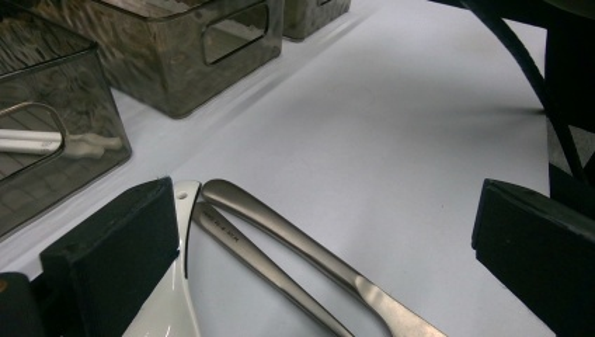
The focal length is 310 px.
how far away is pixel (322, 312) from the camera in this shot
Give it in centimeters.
14.8 cm
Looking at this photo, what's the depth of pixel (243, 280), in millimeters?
158 mm
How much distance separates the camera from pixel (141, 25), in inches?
7.5 in
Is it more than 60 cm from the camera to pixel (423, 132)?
no
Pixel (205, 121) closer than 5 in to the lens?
no
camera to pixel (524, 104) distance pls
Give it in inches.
12.1 in
